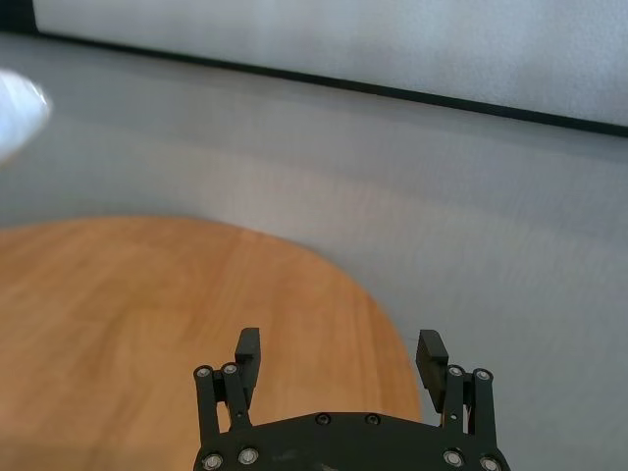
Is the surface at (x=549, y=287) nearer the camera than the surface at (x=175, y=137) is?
yes
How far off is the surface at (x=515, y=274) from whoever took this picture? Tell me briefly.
Roughly 53.3 cm from the viewpoint.
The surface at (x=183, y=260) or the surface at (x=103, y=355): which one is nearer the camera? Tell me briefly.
The surface at (x=103, y=355) is nearer the lens.
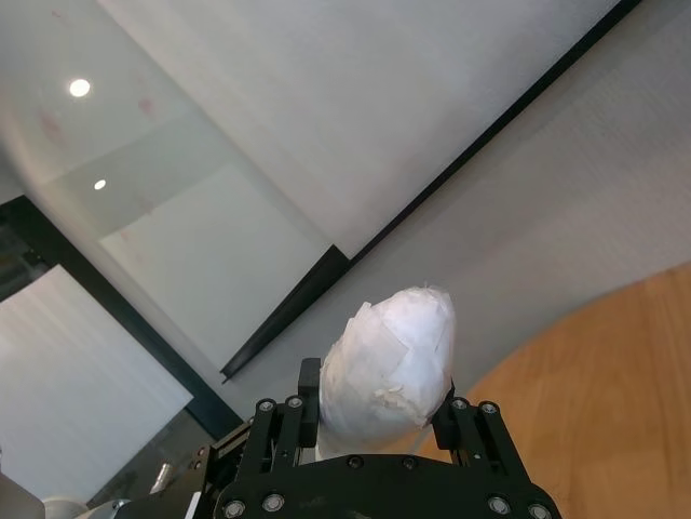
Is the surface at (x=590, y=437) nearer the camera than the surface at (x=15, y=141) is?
yes
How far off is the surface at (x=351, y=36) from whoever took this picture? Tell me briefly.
Roughly 50.4 cm from the viewpoint.
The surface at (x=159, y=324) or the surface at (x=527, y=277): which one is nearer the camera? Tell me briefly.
The surface at (x=527, y=277) is nearer the lens.
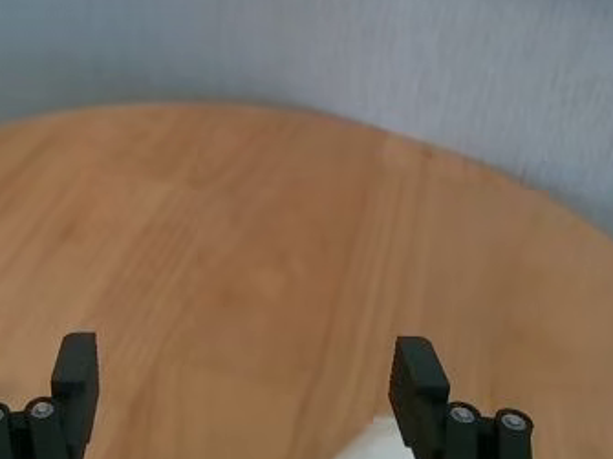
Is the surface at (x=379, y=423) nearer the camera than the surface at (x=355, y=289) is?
yes
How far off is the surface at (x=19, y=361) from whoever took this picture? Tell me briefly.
Roughly 35.5 cm from the viewpoint.
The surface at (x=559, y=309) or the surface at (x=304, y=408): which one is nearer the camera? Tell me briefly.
The surface at (x=304, y=408) is nearer the lens.
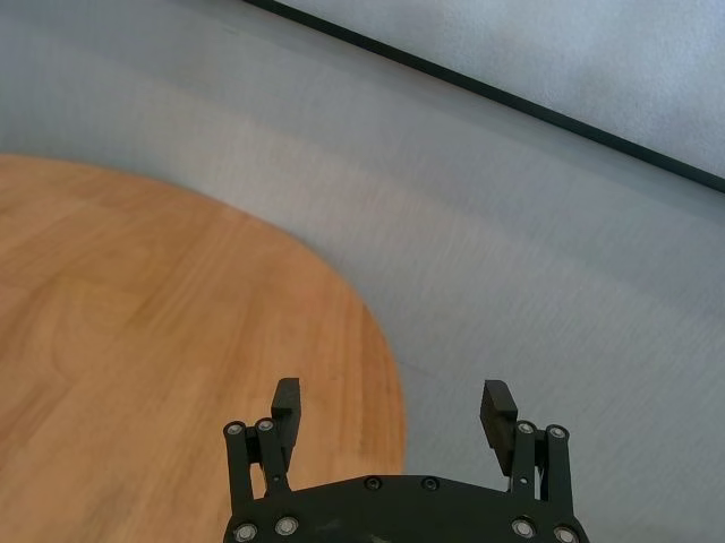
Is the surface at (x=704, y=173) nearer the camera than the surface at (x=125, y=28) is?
yes
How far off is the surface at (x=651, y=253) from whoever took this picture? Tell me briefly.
Roughly 48.7 cm from the viewpoint.
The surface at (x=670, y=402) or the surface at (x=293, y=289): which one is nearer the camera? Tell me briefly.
The surface at (x=293, y=289) is nearer the lens.
